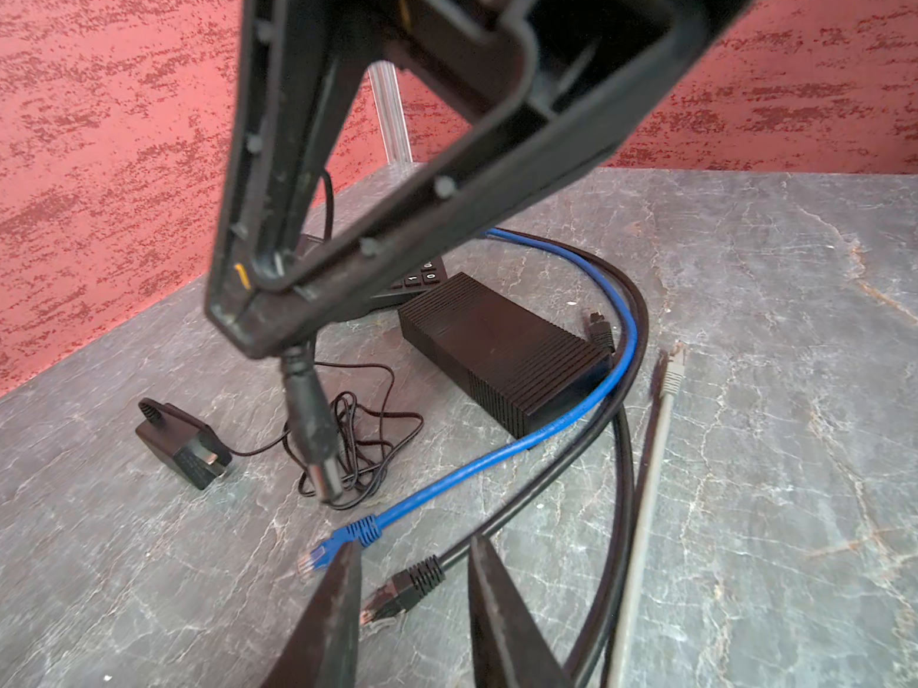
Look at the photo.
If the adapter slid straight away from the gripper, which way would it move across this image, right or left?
left
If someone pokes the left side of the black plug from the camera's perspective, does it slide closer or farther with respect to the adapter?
farther
